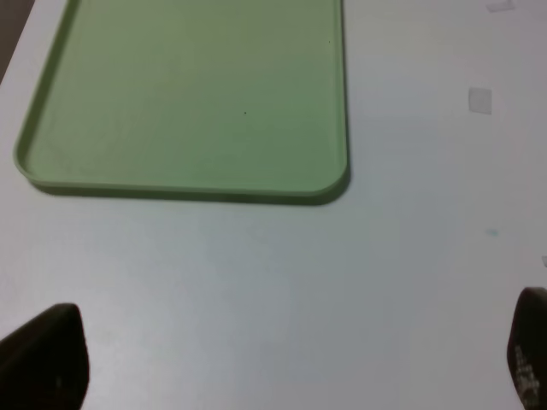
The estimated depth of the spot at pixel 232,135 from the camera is 44.4 cm.
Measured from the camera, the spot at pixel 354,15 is 52.9 cm away.
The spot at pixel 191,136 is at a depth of 44.3 cm.
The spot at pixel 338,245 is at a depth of 39.5 cm.
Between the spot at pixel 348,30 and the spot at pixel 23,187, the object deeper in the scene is the spot at pixel 348,30.
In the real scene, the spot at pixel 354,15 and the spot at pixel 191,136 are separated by 21.9 cm, point to point.
